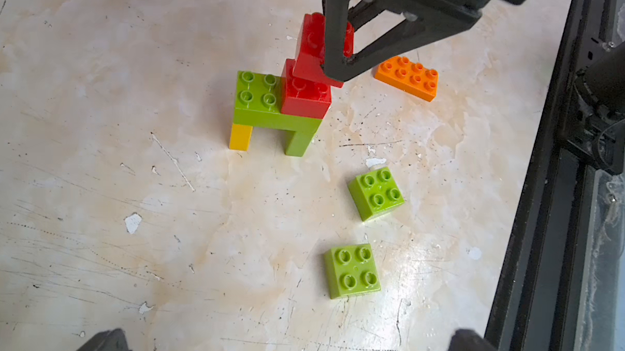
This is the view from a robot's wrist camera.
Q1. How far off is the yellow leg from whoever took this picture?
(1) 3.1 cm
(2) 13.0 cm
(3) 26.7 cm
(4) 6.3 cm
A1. 3

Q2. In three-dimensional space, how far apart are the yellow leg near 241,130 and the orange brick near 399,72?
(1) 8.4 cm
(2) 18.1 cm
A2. 2

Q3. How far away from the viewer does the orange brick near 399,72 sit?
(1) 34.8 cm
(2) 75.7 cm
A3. 1

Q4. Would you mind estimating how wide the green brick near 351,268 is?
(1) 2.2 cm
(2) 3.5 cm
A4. 2

